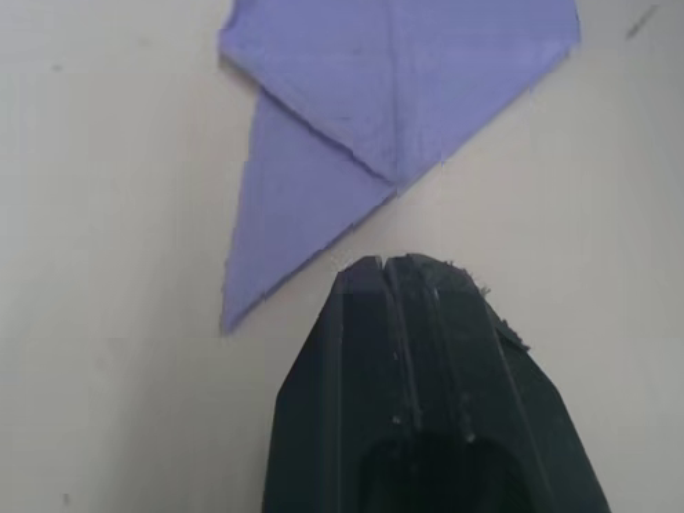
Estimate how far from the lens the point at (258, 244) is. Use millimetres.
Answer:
Roughly 111 mm
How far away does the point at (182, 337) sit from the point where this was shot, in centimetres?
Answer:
Roughly 10.8 cm
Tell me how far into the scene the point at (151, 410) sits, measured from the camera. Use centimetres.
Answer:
Roughly 10.6 cm
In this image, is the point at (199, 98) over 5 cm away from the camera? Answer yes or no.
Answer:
Yes
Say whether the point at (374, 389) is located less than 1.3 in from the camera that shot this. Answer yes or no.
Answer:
No
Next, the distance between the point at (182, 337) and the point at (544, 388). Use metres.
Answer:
Roughly 0.070 m
